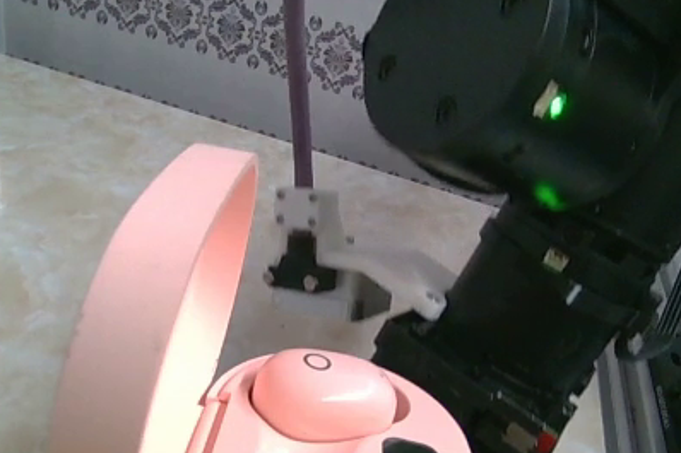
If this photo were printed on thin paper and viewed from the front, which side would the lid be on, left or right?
left
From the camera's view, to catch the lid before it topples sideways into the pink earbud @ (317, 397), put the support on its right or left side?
right
